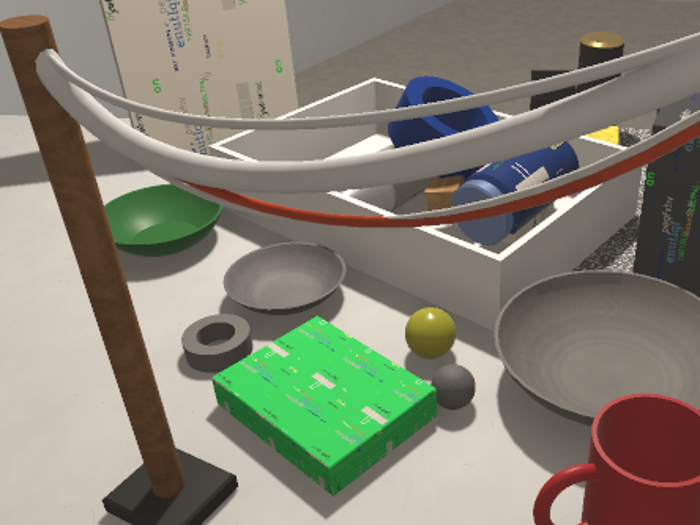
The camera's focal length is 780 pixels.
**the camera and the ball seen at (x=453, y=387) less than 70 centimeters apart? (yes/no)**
yes

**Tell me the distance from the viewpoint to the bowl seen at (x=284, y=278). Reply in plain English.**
Looks like 76.8 centimeters.

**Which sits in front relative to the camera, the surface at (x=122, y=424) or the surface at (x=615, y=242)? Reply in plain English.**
The surface at (x=122, y=424), it seems.

